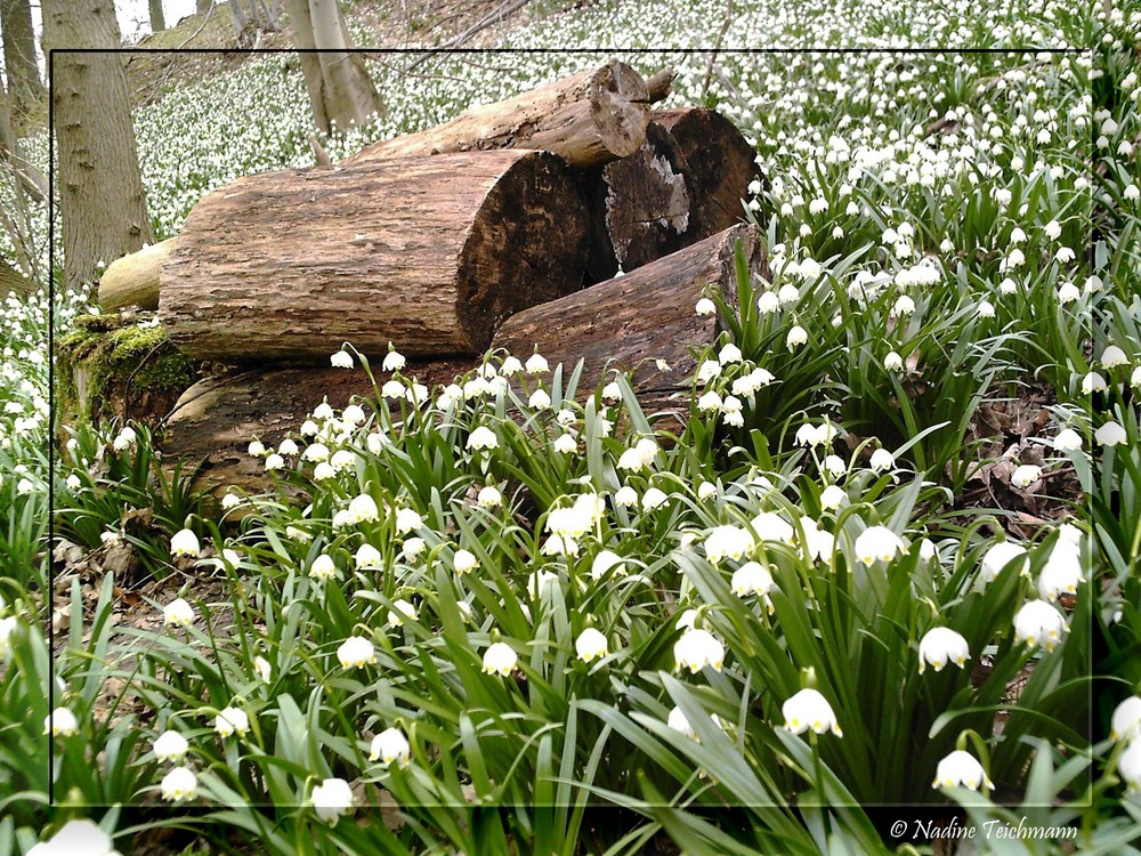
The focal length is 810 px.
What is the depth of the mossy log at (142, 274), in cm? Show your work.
Edges: (102, 308), (177, 238)
Real span: about 29.0 cm
Span in pixels = sqrt((177 - 102)^2 + (308 - 238)^2) = 103 px
Distance from the camera = focal length * real span / span in pixels = 810 * 29.0 / 103 = 228.1 cm
